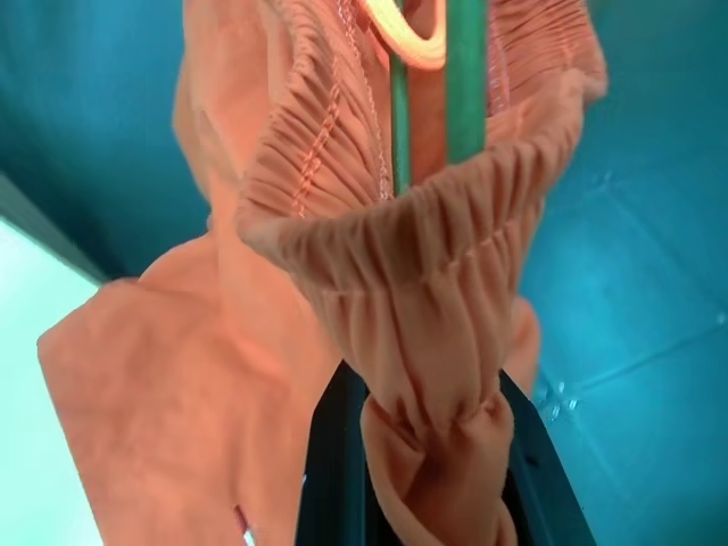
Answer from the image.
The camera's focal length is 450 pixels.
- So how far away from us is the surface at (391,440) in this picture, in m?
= 0.061
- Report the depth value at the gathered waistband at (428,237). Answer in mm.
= 55
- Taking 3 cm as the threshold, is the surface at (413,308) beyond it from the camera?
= Yes.
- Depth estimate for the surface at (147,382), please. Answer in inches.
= 6.6
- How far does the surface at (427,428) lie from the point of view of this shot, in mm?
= 62
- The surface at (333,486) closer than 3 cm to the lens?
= No.
